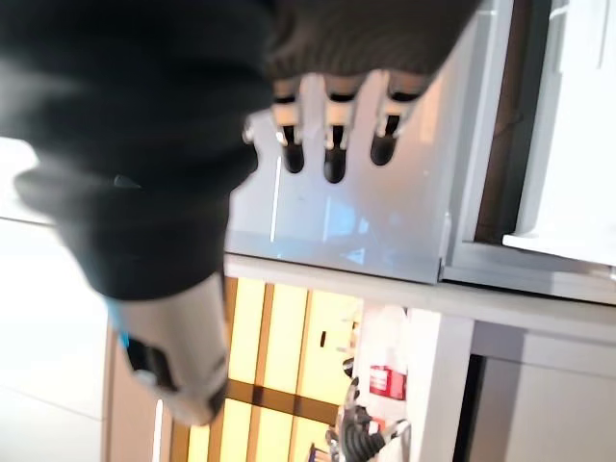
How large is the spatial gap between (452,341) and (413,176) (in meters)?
0.241

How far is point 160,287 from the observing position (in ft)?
0.224

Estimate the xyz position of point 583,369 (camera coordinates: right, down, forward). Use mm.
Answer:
(363, 154, 378)

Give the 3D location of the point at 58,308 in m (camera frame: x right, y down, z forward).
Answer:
(-0.631, 0.167, 0.817)

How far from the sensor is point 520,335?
1.274ft

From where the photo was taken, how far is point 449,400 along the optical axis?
0.392m

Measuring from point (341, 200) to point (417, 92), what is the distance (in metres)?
0.367

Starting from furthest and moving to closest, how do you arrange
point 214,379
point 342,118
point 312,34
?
point 342,118, point 214,379, point 312,34

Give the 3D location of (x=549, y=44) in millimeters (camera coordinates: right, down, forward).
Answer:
(390, -308, 458)

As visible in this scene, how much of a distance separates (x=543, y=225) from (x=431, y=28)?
1.670 ft

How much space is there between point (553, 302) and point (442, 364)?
0.209 meters

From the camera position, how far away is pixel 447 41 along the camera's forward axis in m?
0.080

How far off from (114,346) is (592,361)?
96.7 cm

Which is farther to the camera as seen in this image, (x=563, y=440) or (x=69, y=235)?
(x=563, y=440)

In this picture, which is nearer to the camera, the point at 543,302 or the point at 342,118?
the point at 342,118

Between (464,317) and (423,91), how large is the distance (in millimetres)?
351

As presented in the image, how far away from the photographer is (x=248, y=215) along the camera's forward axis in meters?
0.500

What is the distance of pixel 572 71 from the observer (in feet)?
1.436

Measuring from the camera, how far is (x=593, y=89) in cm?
42.0

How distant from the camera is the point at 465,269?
501 millimetres

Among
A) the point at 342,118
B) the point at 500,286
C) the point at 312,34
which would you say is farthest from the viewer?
the point at 500,286

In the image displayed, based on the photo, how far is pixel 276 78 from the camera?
84 mm
